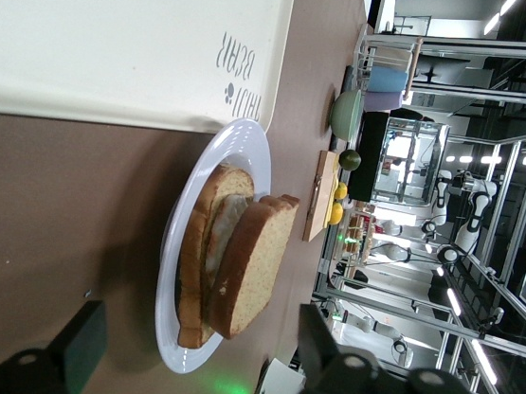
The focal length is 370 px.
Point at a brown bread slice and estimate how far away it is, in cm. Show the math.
Pixel: (243, 289)
Endpoints: (225, 337), (274, 198)
Apparent span = √((274 − 225)² + (337 − 198)²) = 147 px
Actual span ≈ 10.8 cm
Distance = focal length × actual span / apparent span = 370 × 10.8 / 147 = 27.2 cm
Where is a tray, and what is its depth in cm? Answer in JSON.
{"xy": [167, 43], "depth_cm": 23.3}
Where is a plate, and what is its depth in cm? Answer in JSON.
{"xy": [240, 145], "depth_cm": 31.0}
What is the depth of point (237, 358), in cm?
57.0
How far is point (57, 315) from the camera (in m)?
0.196
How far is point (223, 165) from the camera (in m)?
0.301
